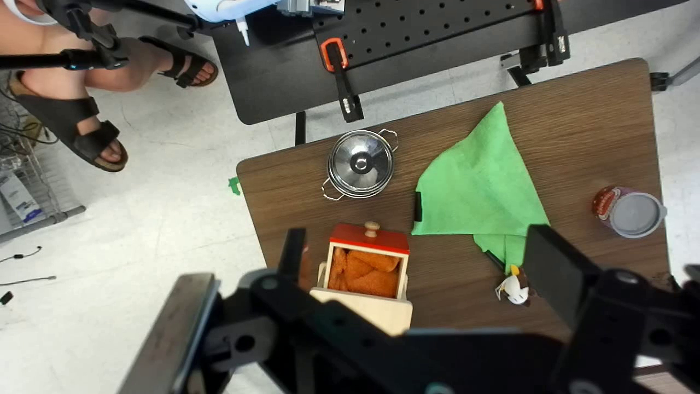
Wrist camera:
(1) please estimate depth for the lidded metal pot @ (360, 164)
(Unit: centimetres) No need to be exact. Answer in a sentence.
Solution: Judging by eye, the lidded metal pot @ (360, 164) is 62 centimeters from the camera.
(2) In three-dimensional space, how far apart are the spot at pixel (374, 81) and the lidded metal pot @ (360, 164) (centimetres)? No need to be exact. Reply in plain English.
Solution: Straight-line distance, the spot at pixel (374, 81) to the lidded metal pot @ (360, 164): 12 centimeters.
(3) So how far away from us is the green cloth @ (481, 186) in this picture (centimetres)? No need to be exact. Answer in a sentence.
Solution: The green cloth @ (481, 186) has a depth from the camera of 59 centimeters.
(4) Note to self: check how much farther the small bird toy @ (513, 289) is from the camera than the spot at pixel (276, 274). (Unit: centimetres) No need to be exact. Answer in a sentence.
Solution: Relative to the spot at pixel (276, 274), the small bird toy @ (513, 289) is further back by 48 centimeters.
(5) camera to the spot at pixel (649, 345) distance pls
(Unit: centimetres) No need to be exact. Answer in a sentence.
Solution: The camera depth at the spot at pixel (649, 345) is 11 centimeters.
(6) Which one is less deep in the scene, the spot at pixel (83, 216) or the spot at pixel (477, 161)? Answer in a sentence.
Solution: Between the spot at pixel (477, 161) and the spot at pixel (83, 216), the nearer to the camera turns out to be the spot at pixel (477, 161).
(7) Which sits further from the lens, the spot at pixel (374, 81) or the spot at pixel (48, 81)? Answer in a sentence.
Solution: Ranking the spot at pixel (48, 81) and the spot at pixel (374, 81) by depth, the farther comes out as the spot at pixel (48, 81).
